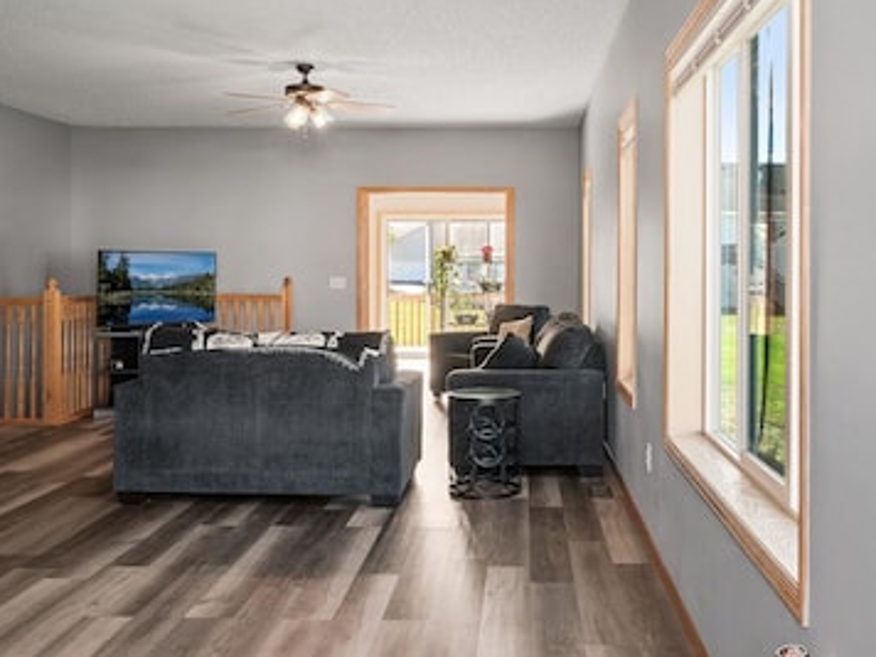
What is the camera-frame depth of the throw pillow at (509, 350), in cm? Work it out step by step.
Edge pixels: (479, 365), (537, 365)
Real size across the view ≈ 35.7 cm
Apparent size = 537 - 479 = 58 px
Focal length ≈ 970 px
Distance = focal length · real size / apparent size = 970 · 35.7 / 58 = 597.1 cm
